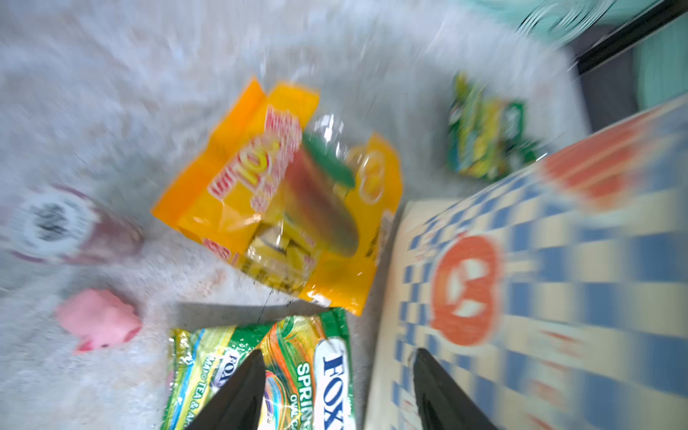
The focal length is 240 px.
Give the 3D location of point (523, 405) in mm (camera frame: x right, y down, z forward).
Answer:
(58, 54, 76)

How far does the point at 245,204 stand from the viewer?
0.534ft

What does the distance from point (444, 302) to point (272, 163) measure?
0.446ft

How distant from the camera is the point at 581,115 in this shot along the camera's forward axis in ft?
1.64

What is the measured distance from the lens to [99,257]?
0.15m

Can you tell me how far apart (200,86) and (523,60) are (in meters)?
0.56

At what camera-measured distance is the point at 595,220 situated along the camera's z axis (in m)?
0.08

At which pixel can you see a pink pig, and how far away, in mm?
[99, 320], 158 mm

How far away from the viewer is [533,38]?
49.0cm

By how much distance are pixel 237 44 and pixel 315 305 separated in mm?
271

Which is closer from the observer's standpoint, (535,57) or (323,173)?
(323,173)

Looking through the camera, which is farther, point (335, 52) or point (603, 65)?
point (603, 65)

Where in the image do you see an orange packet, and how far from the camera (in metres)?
(283, 208), 0.168 metres

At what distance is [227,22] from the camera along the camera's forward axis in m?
0.26

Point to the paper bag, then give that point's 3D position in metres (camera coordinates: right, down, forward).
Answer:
(558, 261), at (0.074, 0.012, 0.081)

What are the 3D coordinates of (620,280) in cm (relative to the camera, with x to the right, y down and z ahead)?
(7.6, 1.5, 6.5)

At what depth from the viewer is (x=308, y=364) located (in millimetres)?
195

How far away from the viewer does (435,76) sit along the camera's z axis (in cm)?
36.1

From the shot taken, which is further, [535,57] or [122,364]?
[535,57]

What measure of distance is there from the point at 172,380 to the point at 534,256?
0.22m
